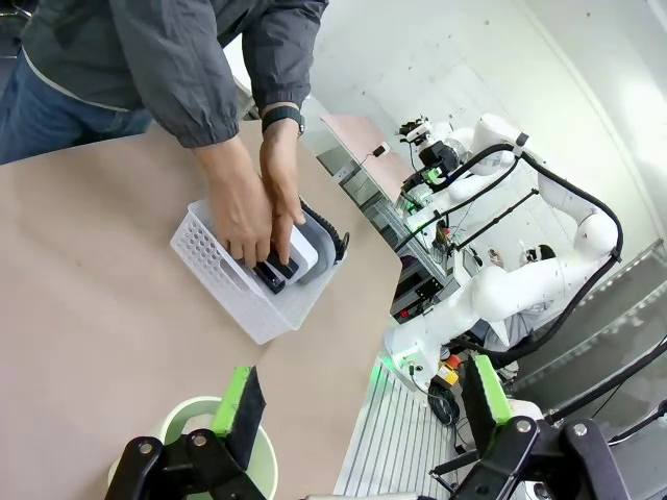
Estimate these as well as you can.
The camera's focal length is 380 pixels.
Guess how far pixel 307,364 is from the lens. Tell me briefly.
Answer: Looks like 56.6 centimetres.
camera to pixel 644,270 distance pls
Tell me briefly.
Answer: Approximately 292.2 centimetres.
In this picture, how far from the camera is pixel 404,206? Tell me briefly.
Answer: 212.9 centimetres from the camera.
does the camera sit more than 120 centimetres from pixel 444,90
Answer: Yes
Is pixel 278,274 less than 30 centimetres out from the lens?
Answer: No
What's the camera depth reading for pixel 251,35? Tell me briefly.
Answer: 55.3 centimetres, roughly.
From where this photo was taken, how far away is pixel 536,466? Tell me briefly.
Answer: 8.8 centimetres or so.
